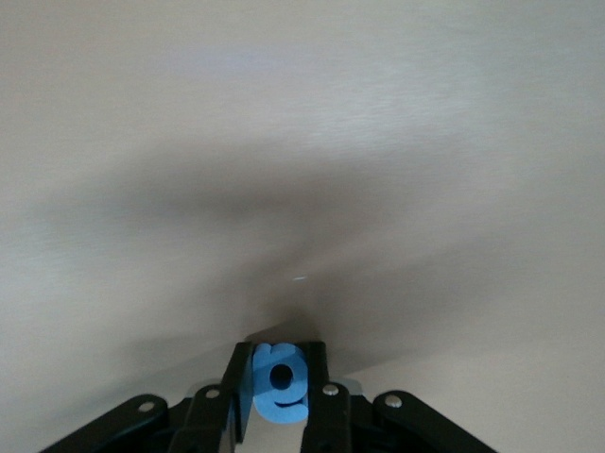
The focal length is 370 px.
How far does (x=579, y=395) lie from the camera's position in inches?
6.23

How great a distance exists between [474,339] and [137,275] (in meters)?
0.14

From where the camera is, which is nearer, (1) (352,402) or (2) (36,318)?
(1) (352,402)

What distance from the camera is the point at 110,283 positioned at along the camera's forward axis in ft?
0.50

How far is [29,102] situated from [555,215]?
0.695 ft

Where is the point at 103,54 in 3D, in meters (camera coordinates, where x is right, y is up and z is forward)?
(-0.076, 0.066, 0.138)

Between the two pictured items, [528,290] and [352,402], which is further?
[528,290]

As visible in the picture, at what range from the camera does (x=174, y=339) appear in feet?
0.51

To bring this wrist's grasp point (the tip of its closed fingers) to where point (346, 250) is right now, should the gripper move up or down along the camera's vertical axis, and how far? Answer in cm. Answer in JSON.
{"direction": "up", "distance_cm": 5.1}

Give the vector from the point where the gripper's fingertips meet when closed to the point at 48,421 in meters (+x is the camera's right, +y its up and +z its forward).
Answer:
(-0.105, -0.028, 0.000)

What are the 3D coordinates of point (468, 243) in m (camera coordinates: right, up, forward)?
(0.066, -0.006, 0.148)

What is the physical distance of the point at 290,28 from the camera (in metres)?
0.14

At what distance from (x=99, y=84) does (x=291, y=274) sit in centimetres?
10.5

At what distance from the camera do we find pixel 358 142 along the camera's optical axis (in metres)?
0.14

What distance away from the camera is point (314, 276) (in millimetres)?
151

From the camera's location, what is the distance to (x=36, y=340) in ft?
0.52

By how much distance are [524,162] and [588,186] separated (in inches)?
1.10

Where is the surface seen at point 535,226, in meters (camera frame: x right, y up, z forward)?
(0.093, 0.001, 0.146)

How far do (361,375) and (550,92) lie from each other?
5.37 inches

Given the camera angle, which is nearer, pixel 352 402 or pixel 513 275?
pixel 352 402

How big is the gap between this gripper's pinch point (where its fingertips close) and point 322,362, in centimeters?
3.2

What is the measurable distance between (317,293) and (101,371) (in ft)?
0.33

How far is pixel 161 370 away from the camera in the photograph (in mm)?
159

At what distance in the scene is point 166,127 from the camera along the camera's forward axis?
14.2 centimetres

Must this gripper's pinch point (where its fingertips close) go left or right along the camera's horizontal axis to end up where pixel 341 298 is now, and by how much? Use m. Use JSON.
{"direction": "right", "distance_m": 0.026}
